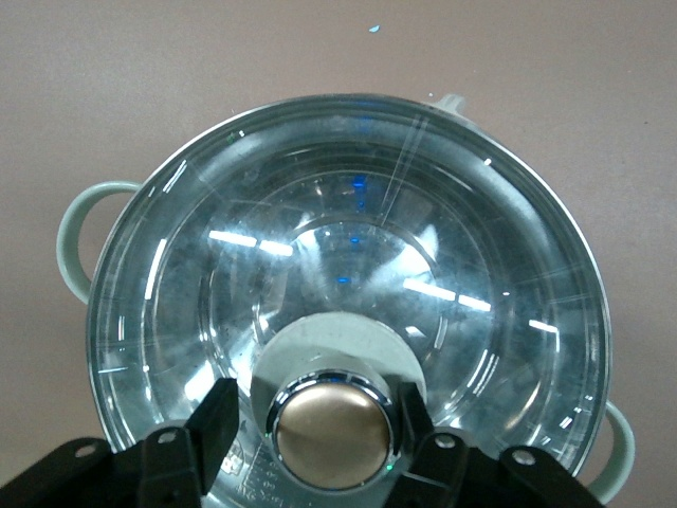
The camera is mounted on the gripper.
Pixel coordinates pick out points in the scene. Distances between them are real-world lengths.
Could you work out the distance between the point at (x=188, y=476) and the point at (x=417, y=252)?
20.4cm
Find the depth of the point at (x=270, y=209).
24.8cm
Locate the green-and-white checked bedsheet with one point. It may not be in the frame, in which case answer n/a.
n/a
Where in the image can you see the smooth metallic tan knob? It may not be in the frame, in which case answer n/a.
(x=331, y=430)
